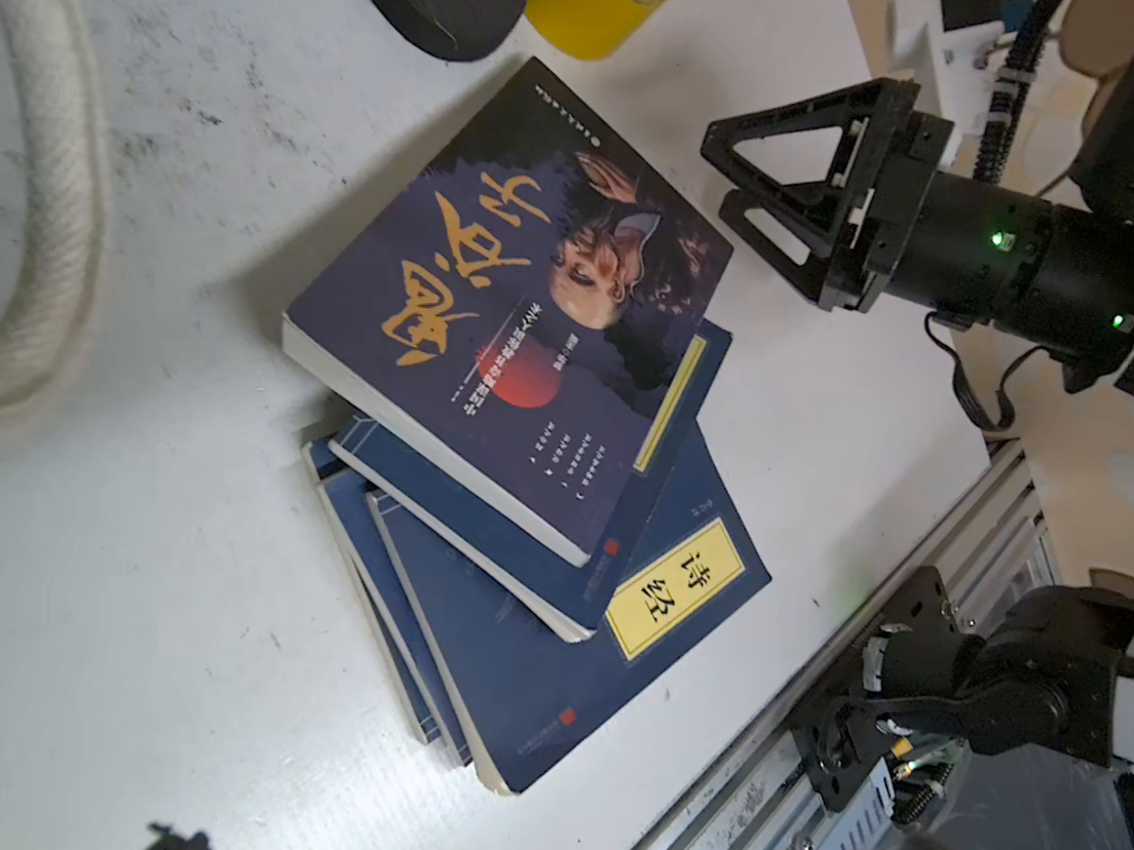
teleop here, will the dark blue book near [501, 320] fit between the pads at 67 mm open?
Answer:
no
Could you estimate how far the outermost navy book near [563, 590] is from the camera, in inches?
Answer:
approx. 11.1 in
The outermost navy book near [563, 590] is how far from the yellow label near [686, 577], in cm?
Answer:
approx. 9.0 cm
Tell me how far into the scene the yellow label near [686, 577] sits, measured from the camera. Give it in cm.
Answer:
approx. 34.5 cm
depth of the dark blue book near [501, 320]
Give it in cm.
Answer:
approx. 29.6 cm
